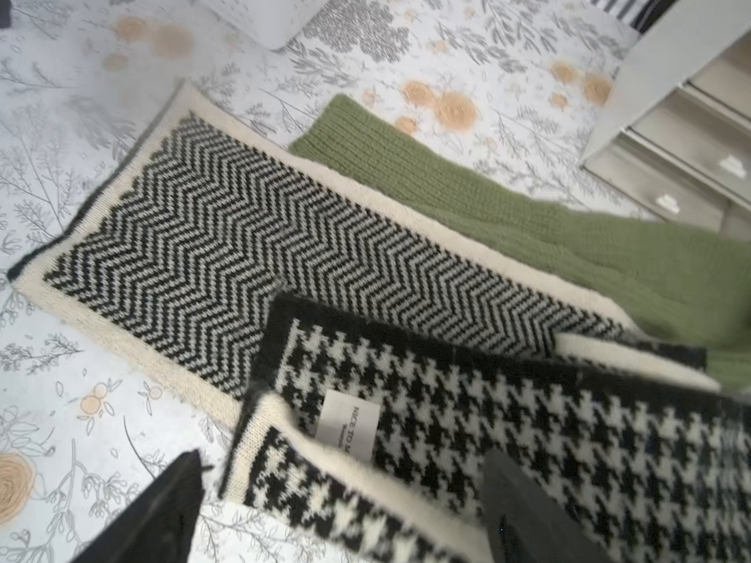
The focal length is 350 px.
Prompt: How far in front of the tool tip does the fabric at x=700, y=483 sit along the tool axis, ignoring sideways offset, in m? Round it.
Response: 0.10 metres from the fingertips.

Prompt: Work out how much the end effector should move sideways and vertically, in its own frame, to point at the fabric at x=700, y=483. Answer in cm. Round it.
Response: Go 26 centimetres to the right and 15 centimetres down.

